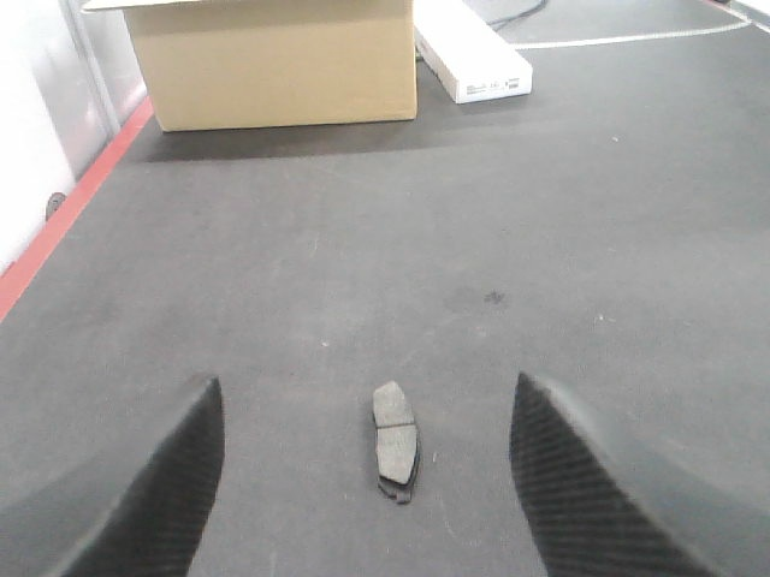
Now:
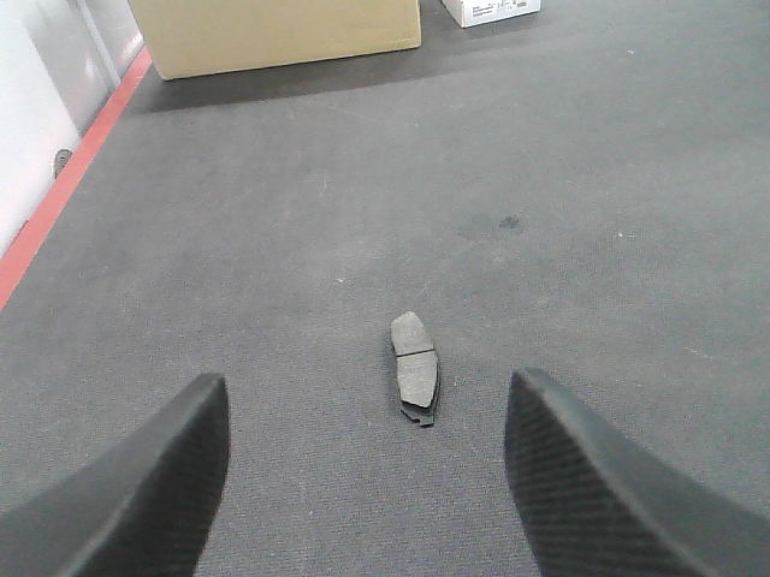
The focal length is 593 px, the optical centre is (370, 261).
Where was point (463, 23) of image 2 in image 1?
[458, 99]
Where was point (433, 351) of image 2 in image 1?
[414, 425]
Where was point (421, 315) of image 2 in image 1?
[404, 386]
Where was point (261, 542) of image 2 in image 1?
out of view
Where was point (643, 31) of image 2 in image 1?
[627, 120]
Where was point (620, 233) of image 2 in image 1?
[600, 316]
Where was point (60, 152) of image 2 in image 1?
[54, 195]
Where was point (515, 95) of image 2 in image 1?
[504, 172]
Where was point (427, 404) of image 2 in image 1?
[405, 480]
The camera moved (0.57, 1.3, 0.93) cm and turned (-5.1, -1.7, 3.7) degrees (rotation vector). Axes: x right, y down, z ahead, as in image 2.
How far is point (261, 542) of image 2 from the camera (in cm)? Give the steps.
Match in image 1: out of view, so can't triangulate
Depth by eye ≈ 40.2 cm
